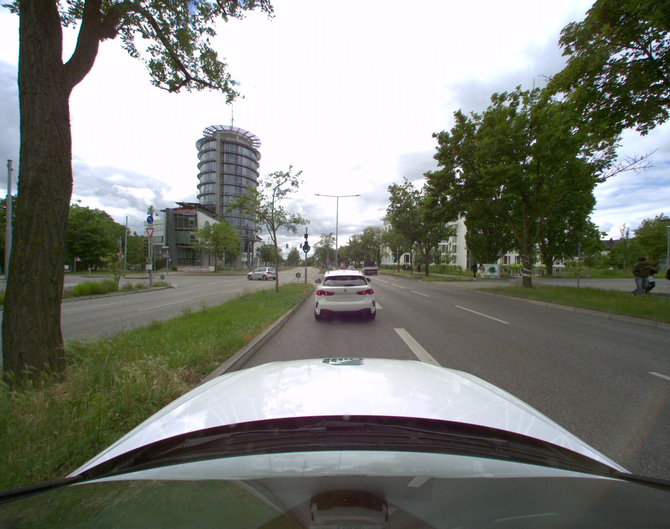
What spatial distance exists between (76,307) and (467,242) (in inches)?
1264

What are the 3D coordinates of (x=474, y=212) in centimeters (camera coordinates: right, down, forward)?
(981, -361, 1818)

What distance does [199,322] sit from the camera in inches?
241

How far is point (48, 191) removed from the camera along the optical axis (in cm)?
277

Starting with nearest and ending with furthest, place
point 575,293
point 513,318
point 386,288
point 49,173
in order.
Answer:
point 49,173
point 513,318
point 575,293
point 386,288

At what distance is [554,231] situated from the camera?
25648mm

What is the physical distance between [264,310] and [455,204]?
43.4 ft

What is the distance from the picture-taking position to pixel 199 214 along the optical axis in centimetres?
6144

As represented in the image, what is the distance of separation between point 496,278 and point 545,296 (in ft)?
55.9

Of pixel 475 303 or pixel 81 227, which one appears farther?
pixel 81 227

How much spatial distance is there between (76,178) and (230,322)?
12.8 ft

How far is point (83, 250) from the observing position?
44.9 m

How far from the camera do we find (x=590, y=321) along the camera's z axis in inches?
261

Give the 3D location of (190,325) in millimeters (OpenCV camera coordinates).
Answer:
(-3407, 1399, 5724)

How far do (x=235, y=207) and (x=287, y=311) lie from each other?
6737 mm

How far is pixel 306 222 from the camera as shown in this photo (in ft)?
41.2

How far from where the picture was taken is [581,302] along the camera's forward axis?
8218 mm

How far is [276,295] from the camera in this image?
11130 mm

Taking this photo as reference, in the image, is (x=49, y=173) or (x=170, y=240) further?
(x=170, y=240)

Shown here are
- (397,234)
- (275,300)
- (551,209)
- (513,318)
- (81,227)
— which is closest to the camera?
(513,318)

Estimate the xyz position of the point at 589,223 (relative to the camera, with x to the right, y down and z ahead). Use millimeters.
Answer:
(26320, -4128, 26348)

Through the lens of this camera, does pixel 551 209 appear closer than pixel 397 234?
Yes

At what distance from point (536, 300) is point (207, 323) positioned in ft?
37.0
